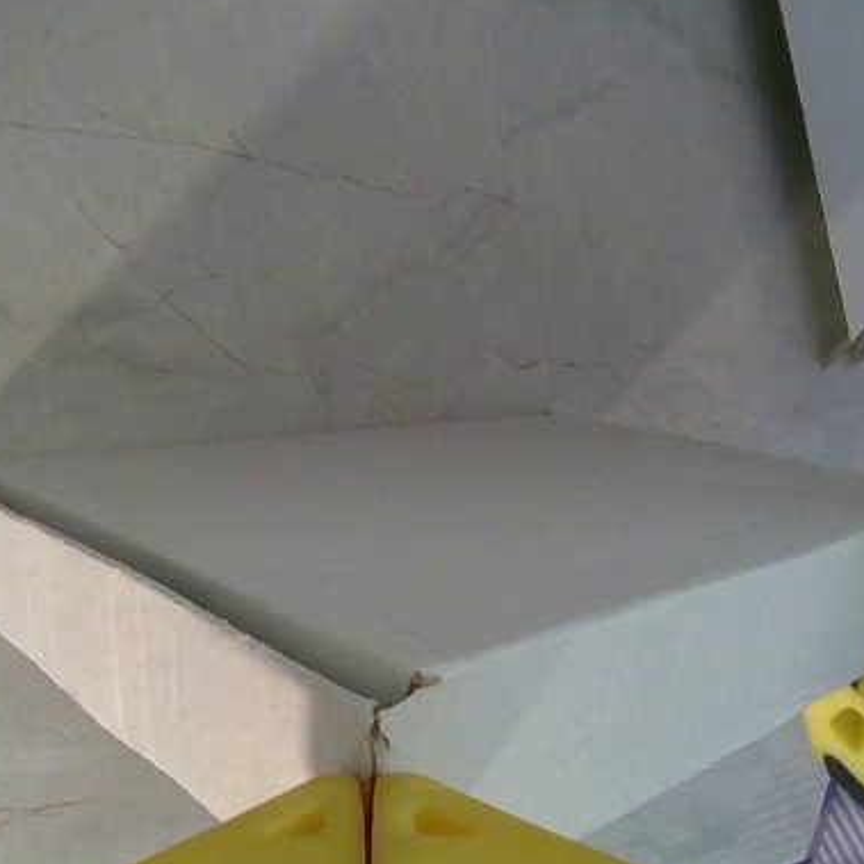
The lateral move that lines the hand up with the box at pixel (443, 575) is eleven millimetres right.
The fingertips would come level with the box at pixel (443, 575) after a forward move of thirty-nine millimetres.
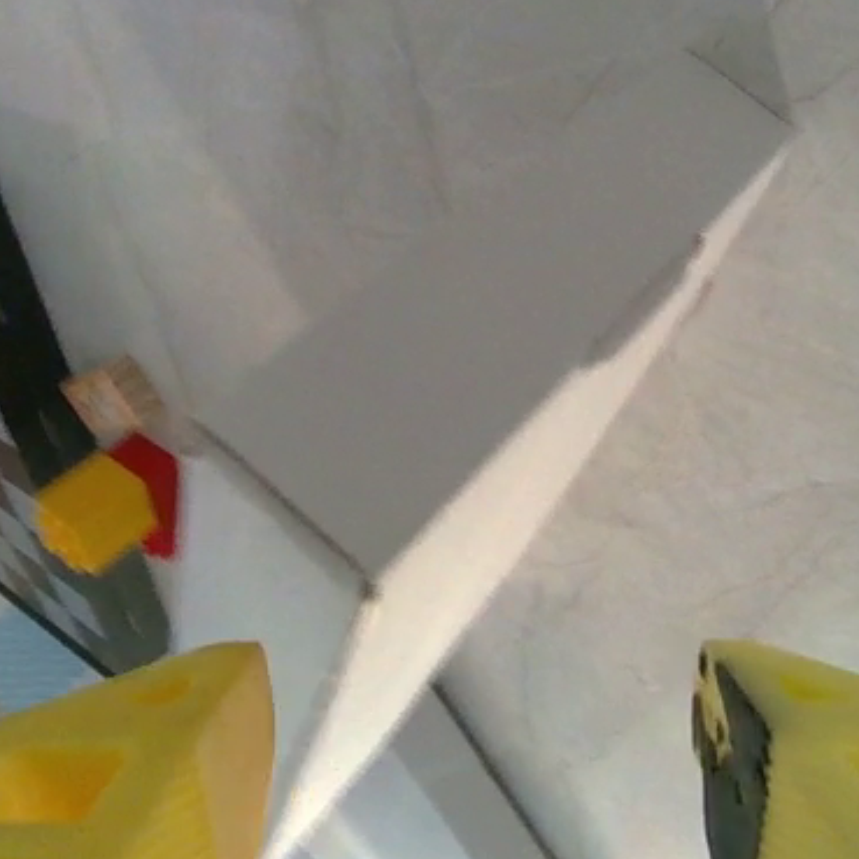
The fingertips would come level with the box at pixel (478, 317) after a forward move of forty-six millimetres.
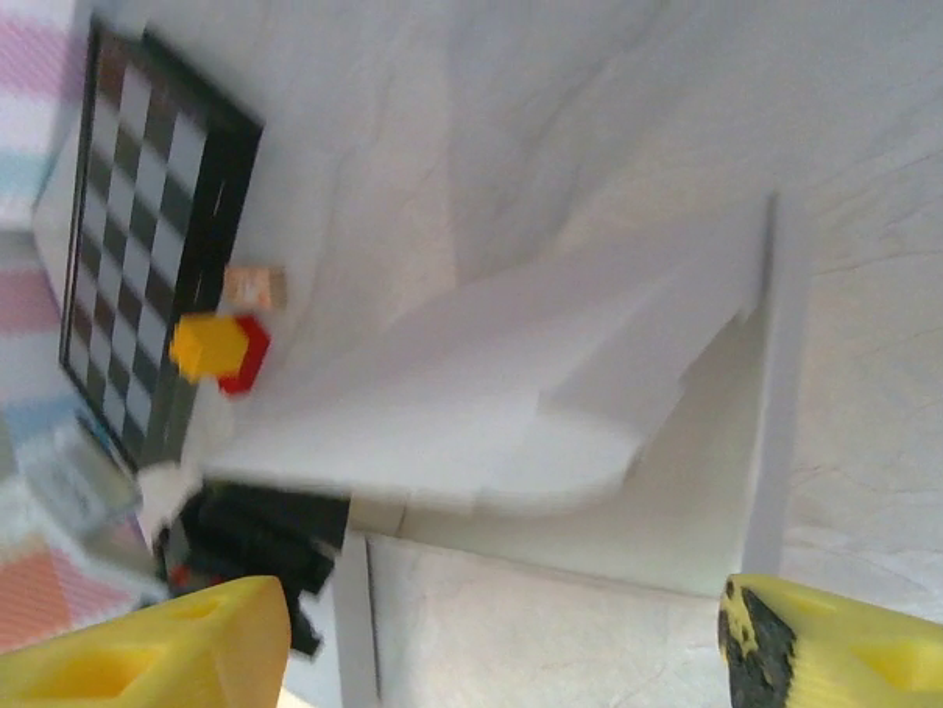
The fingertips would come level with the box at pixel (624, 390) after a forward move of fifty-three millimetres.
